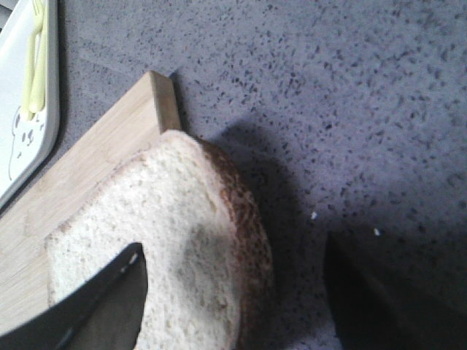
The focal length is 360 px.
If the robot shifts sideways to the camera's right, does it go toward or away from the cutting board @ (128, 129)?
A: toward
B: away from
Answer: B
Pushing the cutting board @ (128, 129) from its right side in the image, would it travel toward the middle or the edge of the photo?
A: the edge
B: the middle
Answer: A
